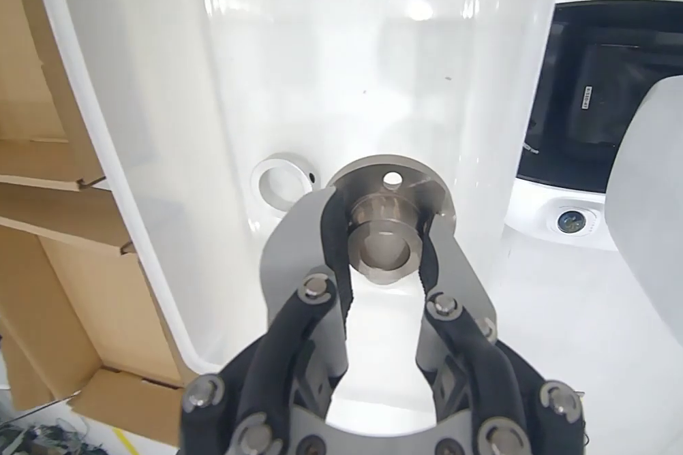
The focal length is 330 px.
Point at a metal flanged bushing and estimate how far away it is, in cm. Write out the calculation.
Pixel: (391, 197)
Edge pixels: (381, 155), (411, 272)
Size in the image = √((411 - 381)² + (272 - 155)²) = 121 px
True size ≈ 4.7 cm
Distance from the camera = focal length × true size / size in the image = 330 × 4.7 / 121 = 12.8 cm
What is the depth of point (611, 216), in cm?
27.6
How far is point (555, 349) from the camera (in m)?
1.276
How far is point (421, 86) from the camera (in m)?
0.206
